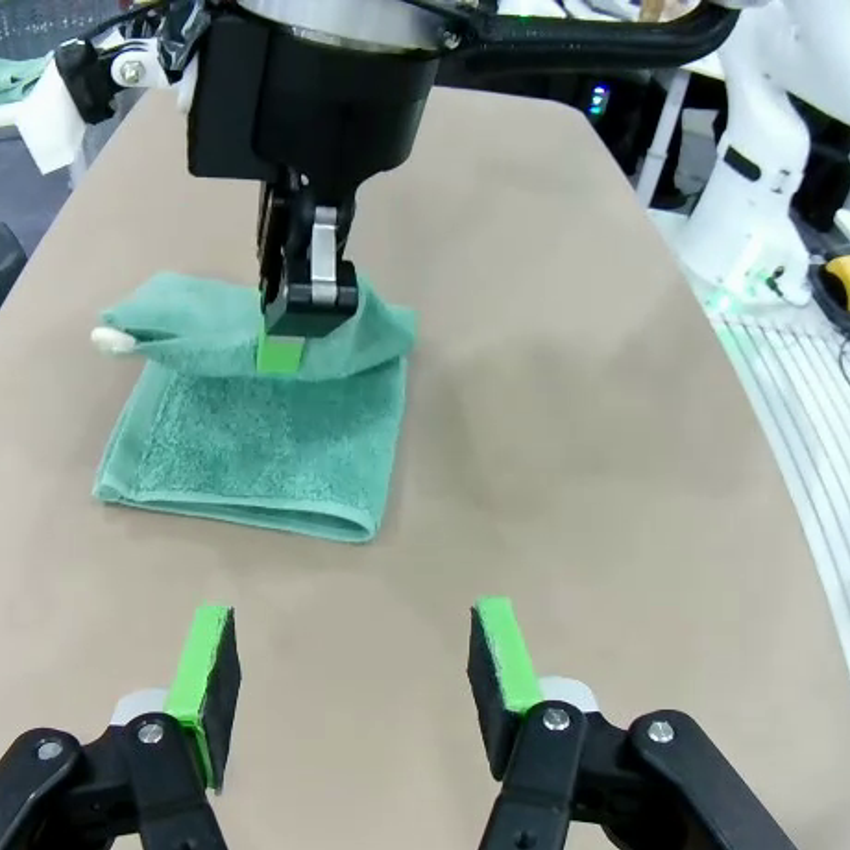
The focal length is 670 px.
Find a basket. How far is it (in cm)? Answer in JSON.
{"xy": [8, 28], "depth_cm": 87.4}
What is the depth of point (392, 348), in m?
0.449
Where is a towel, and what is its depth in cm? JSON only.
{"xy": [220, 442], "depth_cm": 40.2}
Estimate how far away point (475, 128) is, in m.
0.737
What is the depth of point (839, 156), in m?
1.940
